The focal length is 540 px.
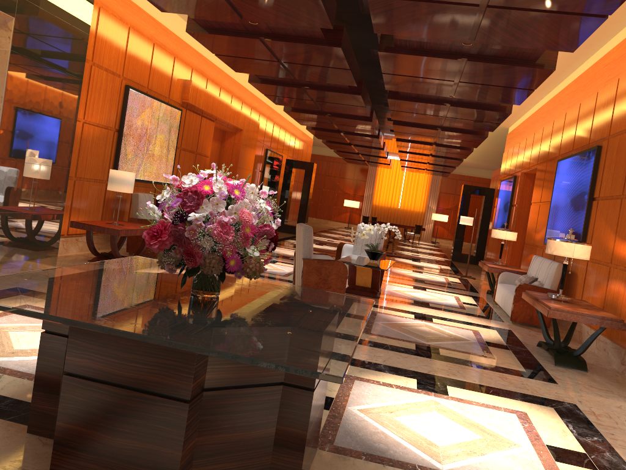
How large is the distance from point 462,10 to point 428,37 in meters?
0.95

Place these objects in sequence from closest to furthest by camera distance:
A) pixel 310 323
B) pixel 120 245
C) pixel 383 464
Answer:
pixel 310 323 < pixel 383 464 < pixel 120 245

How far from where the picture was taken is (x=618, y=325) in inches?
205

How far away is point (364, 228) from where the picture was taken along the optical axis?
32.6 ft

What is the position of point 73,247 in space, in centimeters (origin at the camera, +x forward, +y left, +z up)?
(775, 343, -49)

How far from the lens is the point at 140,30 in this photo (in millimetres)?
8556

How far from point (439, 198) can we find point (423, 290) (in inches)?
784

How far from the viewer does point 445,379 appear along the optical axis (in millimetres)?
4456

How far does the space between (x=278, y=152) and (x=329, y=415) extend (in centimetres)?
1504

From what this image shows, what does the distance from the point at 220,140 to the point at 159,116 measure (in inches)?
166

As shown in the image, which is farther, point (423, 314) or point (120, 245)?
point (120, 245)

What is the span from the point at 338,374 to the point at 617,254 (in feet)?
18.0

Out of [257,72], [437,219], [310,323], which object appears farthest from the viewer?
[437,219]

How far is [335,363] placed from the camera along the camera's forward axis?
1.88m

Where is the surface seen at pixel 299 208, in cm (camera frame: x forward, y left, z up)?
(1832, 44, 15)

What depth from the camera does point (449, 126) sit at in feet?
38.2

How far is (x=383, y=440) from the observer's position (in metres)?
3.09

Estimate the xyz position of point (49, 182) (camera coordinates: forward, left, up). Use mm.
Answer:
(6873, 3339, 396)

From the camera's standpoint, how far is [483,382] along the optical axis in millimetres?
4537

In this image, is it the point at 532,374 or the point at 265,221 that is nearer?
the point at 265,221

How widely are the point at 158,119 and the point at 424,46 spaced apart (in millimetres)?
4903

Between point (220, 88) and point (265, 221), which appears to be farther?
point (220, 88)

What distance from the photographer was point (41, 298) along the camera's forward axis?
2.14 m
